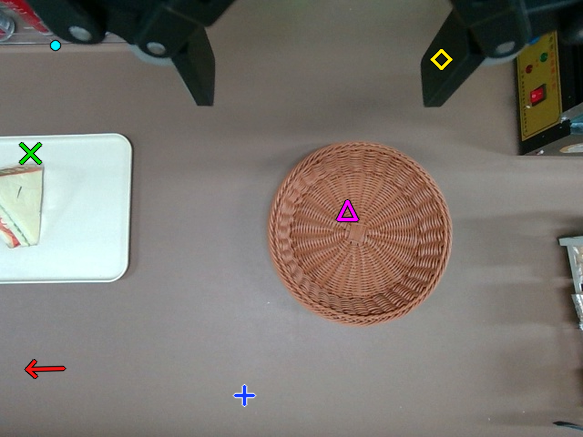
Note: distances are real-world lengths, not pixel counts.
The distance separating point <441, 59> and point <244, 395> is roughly 59.8 cm.
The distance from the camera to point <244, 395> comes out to 58.8 cm.
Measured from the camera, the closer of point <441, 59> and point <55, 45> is point <441, 59>.
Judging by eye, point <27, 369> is 59.9 cm from the camera.
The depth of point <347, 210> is 60.6 cm.
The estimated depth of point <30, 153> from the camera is 63.9 cm.
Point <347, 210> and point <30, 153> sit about 58.2 cm from each other.
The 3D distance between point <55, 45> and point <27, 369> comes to 58.7 cm.
